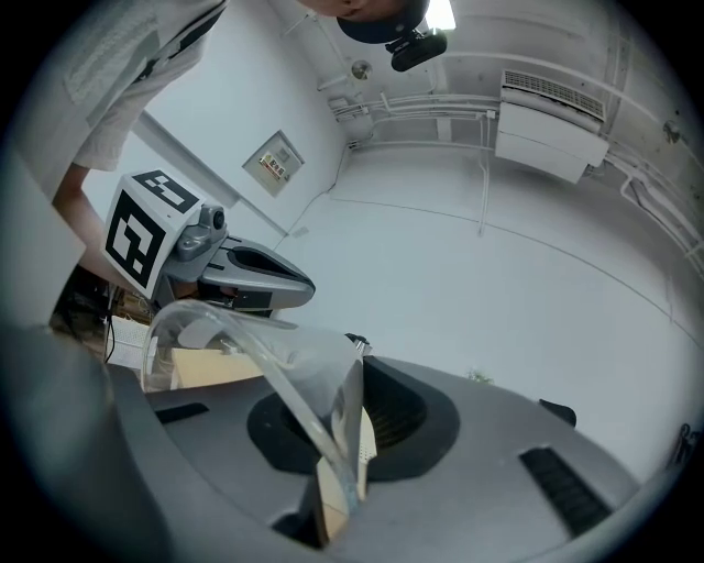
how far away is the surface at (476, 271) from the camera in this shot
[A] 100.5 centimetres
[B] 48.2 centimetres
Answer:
A
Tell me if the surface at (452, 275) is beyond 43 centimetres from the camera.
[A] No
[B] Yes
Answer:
B
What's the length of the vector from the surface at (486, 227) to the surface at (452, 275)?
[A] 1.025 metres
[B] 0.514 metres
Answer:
B
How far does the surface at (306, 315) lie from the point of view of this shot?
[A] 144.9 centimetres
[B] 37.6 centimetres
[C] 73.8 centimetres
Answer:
A
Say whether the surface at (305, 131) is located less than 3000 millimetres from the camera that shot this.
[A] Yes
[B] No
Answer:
A
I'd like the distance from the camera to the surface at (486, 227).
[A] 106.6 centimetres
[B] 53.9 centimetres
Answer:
A
